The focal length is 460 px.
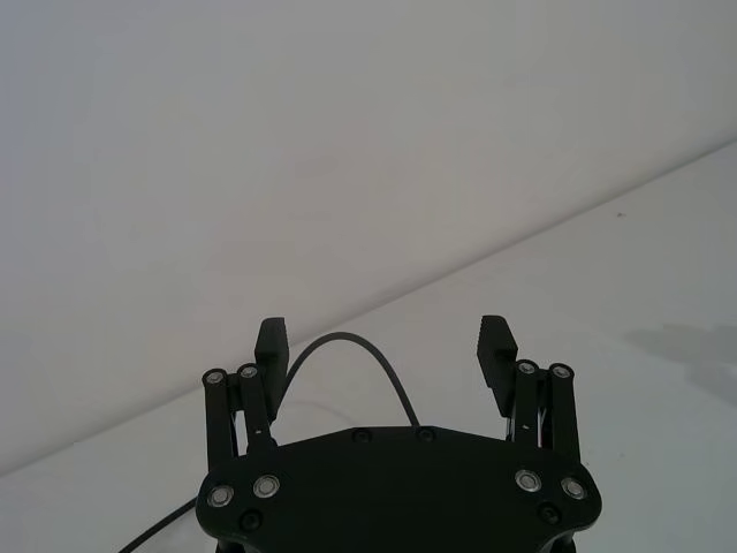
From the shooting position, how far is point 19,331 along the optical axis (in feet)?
1.051

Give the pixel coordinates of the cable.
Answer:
(343,335)

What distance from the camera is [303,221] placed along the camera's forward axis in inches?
15.07

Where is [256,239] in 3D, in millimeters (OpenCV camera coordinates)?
(-90, -32, 369)

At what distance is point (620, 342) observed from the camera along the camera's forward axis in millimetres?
341

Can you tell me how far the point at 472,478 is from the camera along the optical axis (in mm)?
103

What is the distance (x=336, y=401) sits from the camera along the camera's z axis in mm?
347

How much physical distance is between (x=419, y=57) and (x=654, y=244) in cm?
29.5

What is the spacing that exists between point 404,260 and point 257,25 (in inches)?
9.42

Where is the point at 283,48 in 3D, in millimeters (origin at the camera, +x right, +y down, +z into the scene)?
(-61, -168, 329)

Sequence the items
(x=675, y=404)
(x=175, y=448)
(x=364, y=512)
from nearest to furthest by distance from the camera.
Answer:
(x=364, y=512) < (x=675, y=404) < (x=175, y=448)

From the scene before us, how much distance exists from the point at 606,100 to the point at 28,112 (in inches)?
21.45

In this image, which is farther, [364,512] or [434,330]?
[434,330]

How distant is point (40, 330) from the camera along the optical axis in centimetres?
32.7

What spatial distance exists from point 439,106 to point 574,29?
7.07 inches

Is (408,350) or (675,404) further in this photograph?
(408,350)

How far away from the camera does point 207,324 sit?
38.9 centimetres

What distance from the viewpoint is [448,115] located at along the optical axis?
16.41 inches
